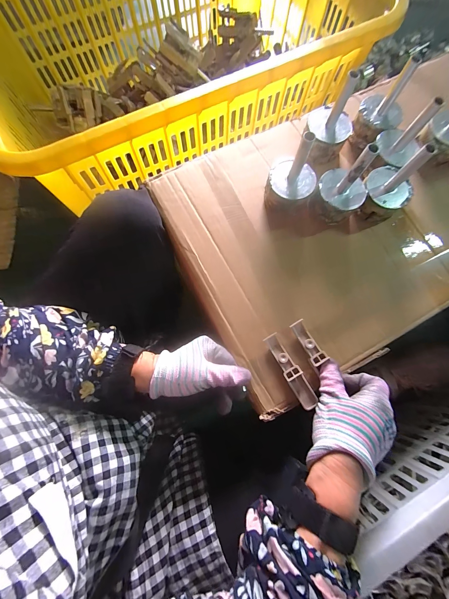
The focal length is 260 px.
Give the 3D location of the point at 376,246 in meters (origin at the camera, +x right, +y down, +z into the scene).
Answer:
(0.219, -0.076, 0.369)

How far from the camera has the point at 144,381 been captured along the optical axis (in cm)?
30.9

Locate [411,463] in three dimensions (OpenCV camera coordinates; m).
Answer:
(0.270, 0.237, 0.372)

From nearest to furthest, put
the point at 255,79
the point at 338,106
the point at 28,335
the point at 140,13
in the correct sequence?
the point at 28,335
the point at 338,106
the point at 255,79
the point at 140,13

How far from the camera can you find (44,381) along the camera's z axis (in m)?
0.29

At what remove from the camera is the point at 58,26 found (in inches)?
25.21

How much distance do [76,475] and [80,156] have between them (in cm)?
42.6

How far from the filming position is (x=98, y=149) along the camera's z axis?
1.294 feet

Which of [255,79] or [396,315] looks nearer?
[396,315]

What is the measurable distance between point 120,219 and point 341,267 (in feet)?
1.01

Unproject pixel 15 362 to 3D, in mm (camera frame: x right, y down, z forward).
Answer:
(-221, 66, 271)

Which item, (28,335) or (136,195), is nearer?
(28,335)

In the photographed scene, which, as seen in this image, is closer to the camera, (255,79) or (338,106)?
(338,106)

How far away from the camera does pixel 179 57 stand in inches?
25.31

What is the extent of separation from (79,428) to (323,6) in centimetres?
99.4

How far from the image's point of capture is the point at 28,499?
17.0 centimetres

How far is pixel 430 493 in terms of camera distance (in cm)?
27.1

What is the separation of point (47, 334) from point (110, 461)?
0.517ft

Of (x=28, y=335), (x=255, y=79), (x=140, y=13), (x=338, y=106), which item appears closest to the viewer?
(x=28, y=335)

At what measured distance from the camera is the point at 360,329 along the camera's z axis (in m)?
0.34

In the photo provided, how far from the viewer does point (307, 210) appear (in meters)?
0.36

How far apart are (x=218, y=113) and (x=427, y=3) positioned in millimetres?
1486

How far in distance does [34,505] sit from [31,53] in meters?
0.97
